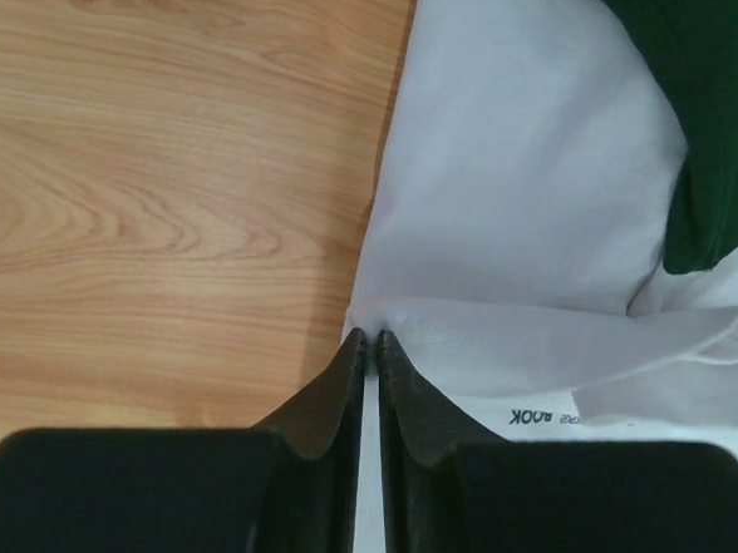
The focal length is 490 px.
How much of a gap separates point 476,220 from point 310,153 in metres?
0.062

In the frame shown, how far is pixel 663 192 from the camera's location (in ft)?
0.524

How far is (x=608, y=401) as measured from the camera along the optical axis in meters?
0.178

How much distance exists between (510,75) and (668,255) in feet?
0.265

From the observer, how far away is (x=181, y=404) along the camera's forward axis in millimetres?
205

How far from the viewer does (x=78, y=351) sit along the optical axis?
0.634 ft

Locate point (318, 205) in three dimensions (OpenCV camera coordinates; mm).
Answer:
(-18, -26, 178)

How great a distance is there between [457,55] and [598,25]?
44 mm

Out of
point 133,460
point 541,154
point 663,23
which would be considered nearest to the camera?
point 133,460

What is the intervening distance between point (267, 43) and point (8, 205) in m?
0.107

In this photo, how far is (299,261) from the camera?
0.609 feet

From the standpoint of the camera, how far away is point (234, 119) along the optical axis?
0.545 feet

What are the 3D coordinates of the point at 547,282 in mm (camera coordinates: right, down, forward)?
(64, 2, 176)

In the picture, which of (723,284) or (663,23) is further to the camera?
(723,284)

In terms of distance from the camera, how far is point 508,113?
16.1cm

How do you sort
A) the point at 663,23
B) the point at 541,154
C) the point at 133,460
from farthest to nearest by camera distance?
1. the point at 541,154
2. the point at 663,23
3. the point at 133,460

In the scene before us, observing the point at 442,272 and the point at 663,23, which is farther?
the point at 442,272

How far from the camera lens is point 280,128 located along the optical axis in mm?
168

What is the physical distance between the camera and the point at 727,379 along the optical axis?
0.174 m

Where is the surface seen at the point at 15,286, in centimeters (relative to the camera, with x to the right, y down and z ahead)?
(-13.2, 0.4, 18.2)

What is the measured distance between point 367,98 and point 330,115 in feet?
0.045

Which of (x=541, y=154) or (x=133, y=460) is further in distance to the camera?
(x=541, y=154)

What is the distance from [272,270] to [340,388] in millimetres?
96
